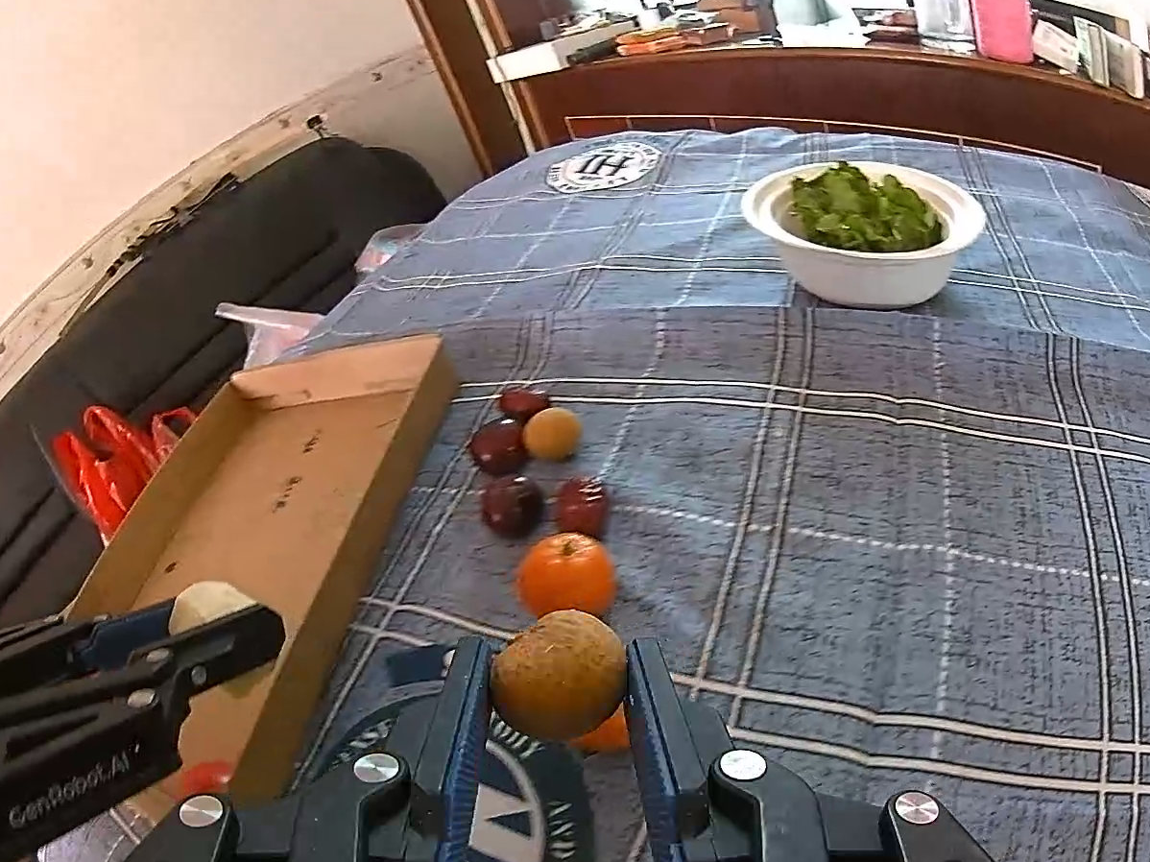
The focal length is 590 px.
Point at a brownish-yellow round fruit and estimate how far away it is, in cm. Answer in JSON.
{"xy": [562, 676], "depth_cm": 10.4}
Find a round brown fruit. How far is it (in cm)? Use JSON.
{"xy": [514, 503], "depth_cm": 25.3}
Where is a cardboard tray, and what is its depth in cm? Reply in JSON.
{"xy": [278, 494], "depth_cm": 33.8}
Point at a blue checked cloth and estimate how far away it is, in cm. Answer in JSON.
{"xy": [982, 546], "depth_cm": 18.2}
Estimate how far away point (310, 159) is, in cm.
107.7
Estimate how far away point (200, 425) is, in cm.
38.7
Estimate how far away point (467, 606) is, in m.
0.24
